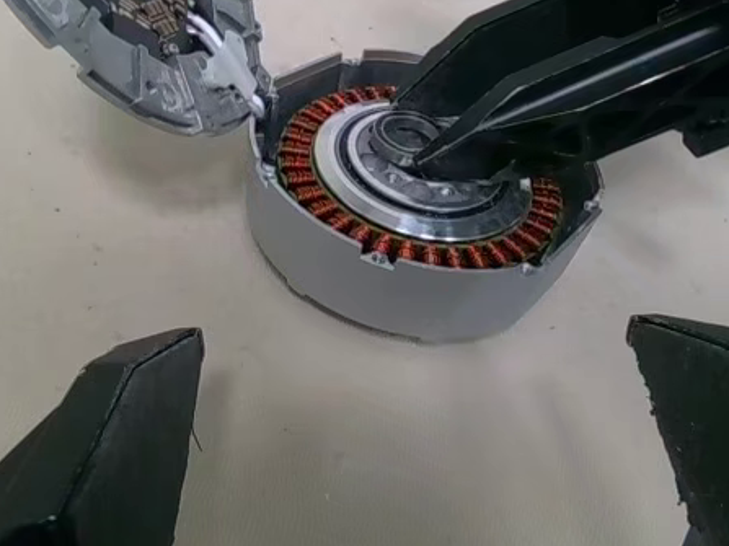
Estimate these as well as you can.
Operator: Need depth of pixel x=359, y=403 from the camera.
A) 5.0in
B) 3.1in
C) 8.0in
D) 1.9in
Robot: A) 5.0in
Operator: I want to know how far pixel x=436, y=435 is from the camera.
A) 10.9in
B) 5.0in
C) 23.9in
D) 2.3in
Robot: B) 5.0in
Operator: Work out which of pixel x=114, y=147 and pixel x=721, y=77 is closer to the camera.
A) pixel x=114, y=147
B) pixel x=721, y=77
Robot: B) pixel x=721, y=77
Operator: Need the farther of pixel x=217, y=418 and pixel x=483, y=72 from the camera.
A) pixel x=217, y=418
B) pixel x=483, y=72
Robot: B) pixel x=483, y=72
